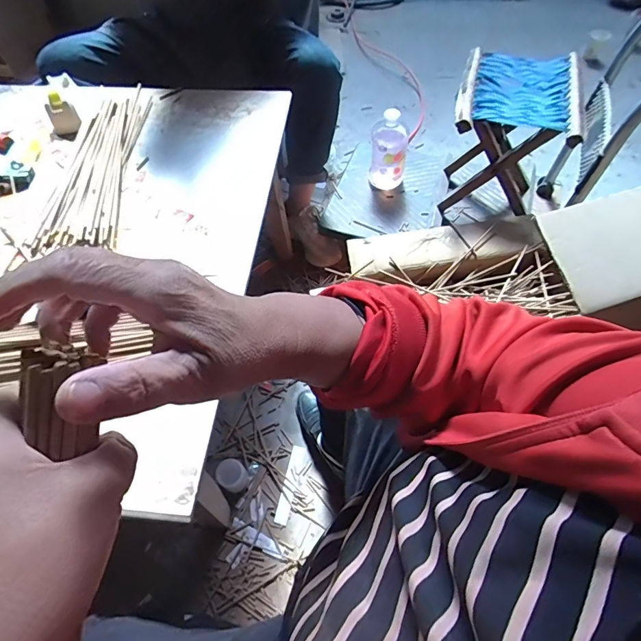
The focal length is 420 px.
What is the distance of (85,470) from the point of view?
0.169 metres

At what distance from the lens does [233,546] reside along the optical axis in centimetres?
80.2

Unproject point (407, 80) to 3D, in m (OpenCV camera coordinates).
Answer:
(0.335, -0.929, 1.618)

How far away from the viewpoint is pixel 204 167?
72.0 centimetres

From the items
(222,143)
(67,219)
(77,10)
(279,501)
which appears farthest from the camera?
(77,10)

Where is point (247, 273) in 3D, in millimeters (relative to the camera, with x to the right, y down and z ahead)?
(-102, -66, 587)

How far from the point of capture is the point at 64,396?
143 mm

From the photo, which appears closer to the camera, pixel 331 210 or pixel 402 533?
pixel 402 533

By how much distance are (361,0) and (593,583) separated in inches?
96.55

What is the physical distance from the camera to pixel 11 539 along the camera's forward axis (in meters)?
0.141

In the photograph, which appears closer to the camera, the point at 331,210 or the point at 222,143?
the point at 222,143

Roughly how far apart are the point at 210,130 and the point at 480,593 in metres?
0.811

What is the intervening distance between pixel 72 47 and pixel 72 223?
538mm

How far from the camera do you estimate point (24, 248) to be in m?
0.627

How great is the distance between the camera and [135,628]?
43.3 cm

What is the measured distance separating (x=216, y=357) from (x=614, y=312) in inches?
23.22

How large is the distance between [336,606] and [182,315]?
7.22 inches

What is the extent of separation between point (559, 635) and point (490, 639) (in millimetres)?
27

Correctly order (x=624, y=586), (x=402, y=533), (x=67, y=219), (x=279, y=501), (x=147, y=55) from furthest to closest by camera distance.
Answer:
(x=147, y=55), (x=279, y=501), (x=67, y=219), (x=402, y=533), (x=624, y=586)

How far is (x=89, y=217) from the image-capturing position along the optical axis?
0.646m

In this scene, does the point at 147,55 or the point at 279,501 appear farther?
the point at 147,55

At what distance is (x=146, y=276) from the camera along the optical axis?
0.177m

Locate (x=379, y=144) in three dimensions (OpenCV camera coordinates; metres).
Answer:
(0.145, -0.438, 1.038)
